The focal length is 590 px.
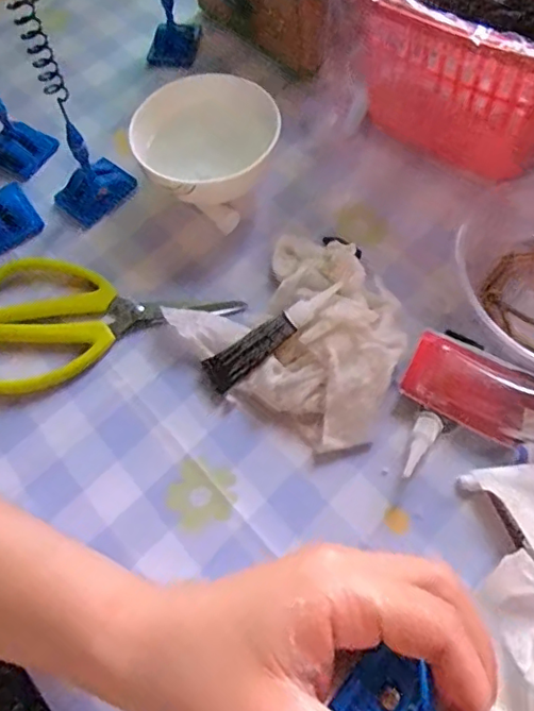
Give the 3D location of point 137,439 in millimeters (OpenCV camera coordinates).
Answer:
(-65, 40, 311)

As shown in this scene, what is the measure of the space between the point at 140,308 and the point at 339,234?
0.125 meters

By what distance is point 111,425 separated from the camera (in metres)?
0.315

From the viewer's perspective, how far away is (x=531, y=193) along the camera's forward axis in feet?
1.092

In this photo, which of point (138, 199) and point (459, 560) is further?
point (138, 199)

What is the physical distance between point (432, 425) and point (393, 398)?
0.072 ft

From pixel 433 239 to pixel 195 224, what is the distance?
14.6 centimetres

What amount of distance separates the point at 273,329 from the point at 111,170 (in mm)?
158

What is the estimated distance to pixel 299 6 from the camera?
1.173ft

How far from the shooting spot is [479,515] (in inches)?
11.32

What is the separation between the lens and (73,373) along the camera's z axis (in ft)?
1.070

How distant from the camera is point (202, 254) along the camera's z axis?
0.354 m

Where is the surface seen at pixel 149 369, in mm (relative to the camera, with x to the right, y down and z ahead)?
(-63, 6, 324)

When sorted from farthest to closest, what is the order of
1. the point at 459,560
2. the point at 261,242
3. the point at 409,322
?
the point at 261,242, the point at 409,322, the point at 459,560

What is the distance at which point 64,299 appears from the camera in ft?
1.113

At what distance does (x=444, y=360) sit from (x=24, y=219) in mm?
259

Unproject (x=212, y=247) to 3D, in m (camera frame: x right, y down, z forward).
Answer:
(-0.033, -0.066, 0.355)

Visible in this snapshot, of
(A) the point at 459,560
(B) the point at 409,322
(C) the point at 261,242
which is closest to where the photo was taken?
(A) the point at 459,560

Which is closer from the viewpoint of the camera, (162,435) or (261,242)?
(162,435)

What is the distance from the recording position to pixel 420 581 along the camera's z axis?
0.211 meters

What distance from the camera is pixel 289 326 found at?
1.007 feet

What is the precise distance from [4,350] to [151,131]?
0.153 metres

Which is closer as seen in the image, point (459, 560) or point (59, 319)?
point (459, 560)
